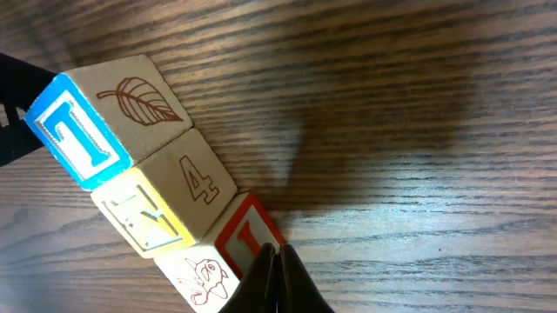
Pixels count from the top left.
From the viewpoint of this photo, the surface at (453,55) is 70 mm away.
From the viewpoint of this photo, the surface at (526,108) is 70 mm away.
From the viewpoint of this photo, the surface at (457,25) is 67 mm away.
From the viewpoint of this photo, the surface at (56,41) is 109 mm away.
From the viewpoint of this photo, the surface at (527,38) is 64 mm away.
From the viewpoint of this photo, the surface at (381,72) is 77 mm away.
